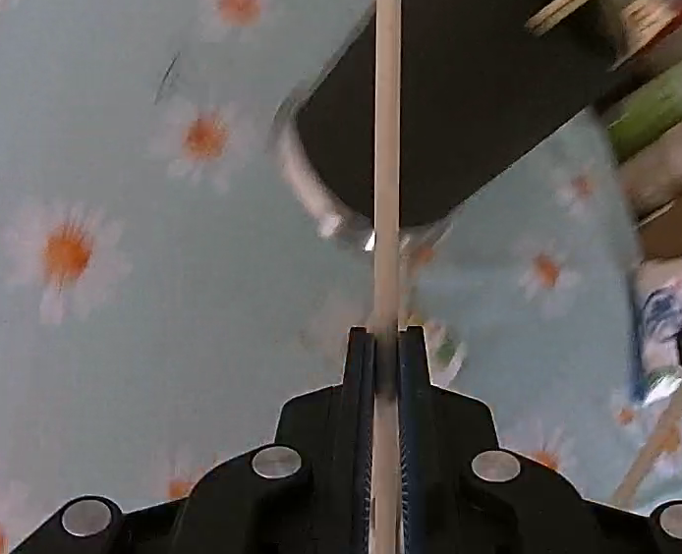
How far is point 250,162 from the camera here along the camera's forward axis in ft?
1.035

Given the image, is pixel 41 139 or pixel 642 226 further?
pixel 642 226

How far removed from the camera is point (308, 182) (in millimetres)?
318

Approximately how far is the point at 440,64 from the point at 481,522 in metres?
0.193

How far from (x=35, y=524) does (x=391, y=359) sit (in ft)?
0.589

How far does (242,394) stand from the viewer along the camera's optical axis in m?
0.269

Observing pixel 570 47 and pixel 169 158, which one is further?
pixel 169 158

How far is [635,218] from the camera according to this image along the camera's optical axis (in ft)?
1.491

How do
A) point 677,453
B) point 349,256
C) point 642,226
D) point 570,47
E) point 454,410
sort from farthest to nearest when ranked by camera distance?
point 642,226
point 677,453
point 349,256
point 570,47
point 454,410

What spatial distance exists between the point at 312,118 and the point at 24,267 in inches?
6.34

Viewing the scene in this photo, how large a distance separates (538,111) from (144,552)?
0.722ft

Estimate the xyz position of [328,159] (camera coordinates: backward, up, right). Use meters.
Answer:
(-0.302, 0.059, -0.006)

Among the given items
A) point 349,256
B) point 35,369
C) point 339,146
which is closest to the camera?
point 35,369

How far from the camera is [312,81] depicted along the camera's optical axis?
0.357 m

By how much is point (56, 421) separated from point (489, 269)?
0.260 metres

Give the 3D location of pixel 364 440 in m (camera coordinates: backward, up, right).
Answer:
(-0.091, -0.025, 0.003)

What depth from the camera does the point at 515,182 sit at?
409 millimetres

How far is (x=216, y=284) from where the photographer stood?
0.928 feet

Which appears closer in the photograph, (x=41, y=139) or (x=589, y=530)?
(x=589, y=530)

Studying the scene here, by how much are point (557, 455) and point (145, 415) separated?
0.234 meters

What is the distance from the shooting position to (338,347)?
30.1cm

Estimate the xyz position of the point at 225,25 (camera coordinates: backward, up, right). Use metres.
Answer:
(-0.342, 0.151, -0.072)

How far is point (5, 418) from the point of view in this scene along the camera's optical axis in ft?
0.711
